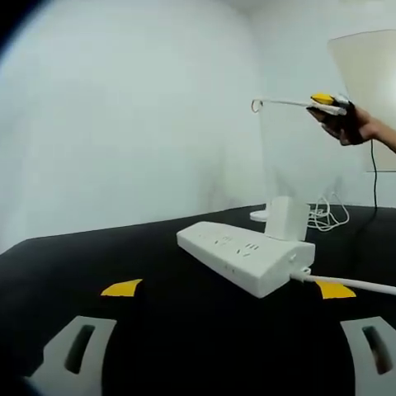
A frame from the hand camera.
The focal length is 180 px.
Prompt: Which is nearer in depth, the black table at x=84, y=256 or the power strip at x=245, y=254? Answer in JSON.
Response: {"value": "power strip"}

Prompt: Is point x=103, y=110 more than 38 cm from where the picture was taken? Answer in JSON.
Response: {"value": true}

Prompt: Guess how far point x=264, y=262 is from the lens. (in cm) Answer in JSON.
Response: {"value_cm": 14.4}

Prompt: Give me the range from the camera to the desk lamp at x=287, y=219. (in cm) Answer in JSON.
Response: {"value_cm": 18.7}

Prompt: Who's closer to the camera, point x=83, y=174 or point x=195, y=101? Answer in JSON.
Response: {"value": "point x=83, y=174"}

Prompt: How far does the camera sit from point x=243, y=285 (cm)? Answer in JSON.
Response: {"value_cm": 14.5}

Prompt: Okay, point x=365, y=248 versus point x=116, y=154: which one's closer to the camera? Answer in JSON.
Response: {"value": "point x=365, y=248"}

